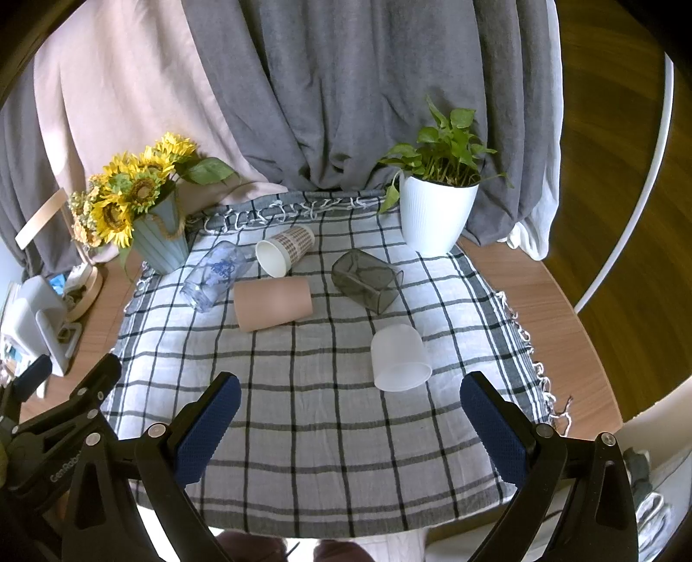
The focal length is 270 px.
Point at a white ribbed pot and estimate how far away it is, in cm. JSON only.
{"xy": [436, 211], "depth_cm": 40.3}
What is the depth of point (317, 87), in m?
0.387
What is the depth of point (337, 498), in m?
0.233
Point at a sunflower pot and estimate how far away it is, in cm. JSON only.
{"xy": [159, 241], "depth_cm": 41.4}
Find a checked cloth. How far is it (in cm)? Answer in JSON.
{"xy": [320, 453], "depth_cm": 26.9}
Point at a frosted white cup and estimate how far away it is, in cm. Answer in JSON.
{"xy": [397, 350], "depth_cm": 29.3}
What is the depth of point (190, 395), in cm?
31.1
